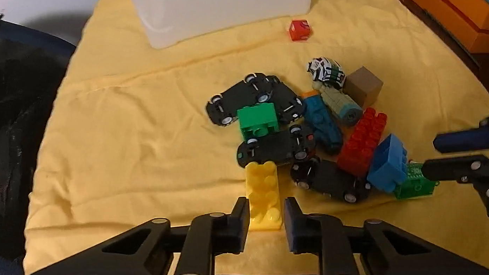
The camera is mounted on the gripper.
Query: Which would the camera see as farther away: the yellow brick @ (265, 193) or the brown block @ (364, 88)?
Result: the brown block
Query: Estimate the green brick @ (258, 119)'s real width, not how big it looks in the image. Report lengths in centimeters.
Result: roughly 3.2 cm
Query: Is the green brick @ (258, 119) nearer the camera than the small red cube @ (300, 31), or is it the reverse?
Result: the green brick
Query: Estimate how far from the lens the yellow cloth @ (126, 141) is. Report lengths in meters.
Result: roughly 0.239 m
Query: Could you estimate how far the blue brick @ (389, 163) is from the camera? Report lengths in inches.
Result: roughly 6.9 in
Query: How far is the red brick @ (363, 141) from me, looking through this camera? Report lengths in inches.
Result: roughly 8.0 in
